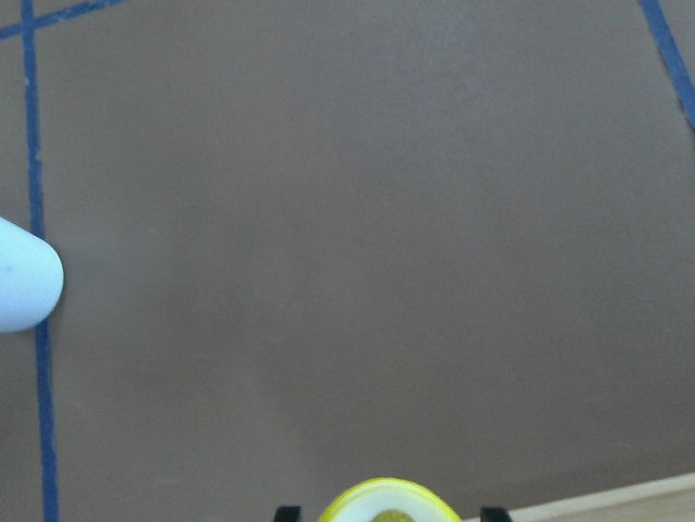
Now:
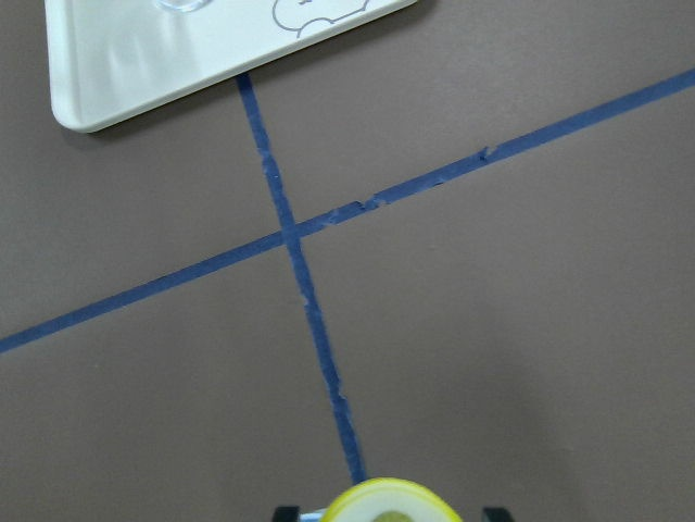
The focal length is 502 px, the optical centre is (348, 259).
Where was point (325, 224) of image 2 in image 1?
[58, 19]
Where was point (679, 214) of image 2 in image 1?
[330, 29]
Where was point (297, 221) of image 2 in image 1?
[35, 15]
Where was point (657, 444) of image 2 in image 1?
[265, 203]
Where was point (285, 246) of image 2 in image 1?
[20, 36]
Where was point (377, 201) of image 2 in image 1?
[102, 2]
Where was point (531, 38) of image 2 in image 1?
out of view
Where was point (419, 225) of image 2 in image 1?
[132, 25]
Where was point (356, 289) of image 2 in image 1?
[69, 74]
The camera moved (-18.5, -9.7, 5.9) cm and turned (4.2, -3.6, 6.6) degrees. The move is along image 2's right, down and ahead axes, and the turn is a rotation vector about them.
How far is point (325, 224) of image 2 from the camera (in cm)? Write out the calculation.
Same point in image 1: (58, 19)
Lens distortion: small
Corrected for the turn = (58, 19) rotated by (-4.2, 3.6, -6.6) degrees = (84, 100)
Parallax in x = 84 − 325 = -241 px
Pixels from centre = 84 − 348 = -264 px
Depth = (focal length × move right − pixels from centre × move ahead) ÷ parallax = (502 × (-18.5) − (-264) × 5.9) ÷ (-241) = (-9287 − (-1557.6)) ÷ (-241) = -7729.4 ÷ (-241) = 32.1 cm
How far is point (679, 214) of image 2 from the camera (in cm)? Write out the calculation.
Same point in image 1: (330, 29)
Lens distortion: small
Corrected for the turn = (330, 29) rotated by (-4.2, 3.6, -6.6) degrees = (338, 74)
Parallax in x = 338 − 679 = -341 px
Pixels from centre = 338 − 348 = -10 px
Depth = (focal length × move right − pixels from centre × move ahead) ÷ parallax = (502 × (-18.5) − (-10) × 5.9) ÷ (-341) = (-9287 − (-59)) ÷ (-341) = -9228 ÷ (-341) = 27.1 cm
